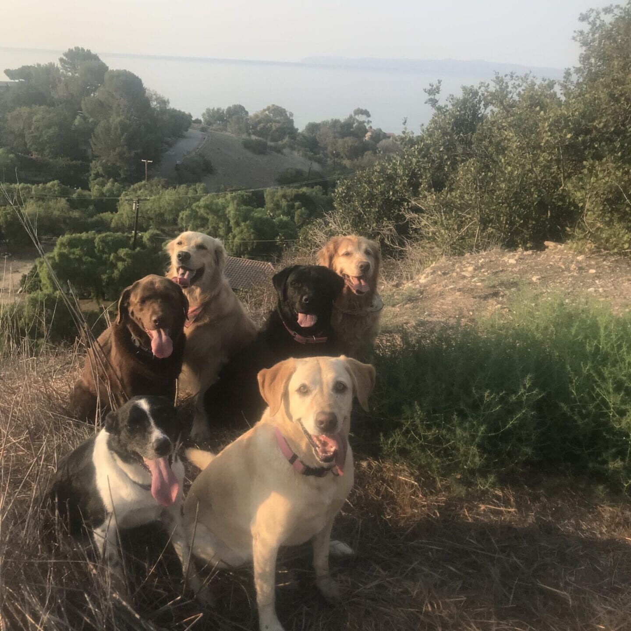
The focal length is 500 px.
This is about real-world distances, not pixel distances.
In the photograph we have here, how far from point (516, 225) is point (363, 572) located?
1034 cm

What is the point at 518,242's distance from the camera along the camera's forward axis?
465 inches

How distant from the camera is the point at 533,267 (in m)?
8.91

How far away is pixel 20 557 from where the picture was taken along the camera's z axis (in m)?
2.31

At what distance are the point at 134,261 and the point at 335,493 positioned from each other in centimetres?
2411

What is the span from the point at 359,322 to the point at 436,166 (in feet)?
43.9

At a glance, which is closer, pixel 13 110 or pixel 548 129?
pixel 548 129

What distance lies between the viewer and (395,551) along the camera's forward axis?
3098 millimetres

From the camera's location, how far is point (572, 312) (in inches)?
170

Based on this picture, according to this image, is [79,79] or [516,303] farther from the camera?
[79,79]

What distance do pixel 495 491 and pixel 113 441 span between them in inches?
99.2

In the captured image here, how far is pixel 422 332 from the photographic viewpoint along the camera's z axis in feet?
13.9

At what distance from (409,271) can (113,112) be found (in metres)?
56.1

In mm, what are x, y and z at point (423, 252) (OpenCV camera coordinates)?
(2775, -1633, 12938)

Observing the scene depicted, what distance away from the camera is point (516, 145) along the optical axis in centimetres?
1166

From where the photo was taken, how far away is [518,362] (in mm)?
3500

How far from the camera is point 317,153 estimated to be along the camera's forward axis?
68.4 meters

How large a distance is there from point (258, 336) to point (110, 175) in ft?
173

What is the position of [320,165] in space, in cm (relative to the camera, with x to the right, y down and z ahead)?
(65, -1784, 5962)

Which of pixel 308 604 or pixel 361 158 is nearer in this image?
pixel 308 604

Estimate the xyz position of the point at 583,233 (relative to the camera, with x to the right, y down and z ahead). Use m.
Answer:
(5.35, -1.64, 10.02)

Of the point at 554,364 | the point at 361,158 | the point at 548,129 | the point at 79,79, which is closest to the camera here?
the point at 554,364

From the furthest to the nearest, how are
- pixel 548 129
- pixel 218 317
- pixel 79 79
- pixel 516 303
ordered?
pixel 79 79
pixel 548 129
pixel 516 303
pixel 218 317
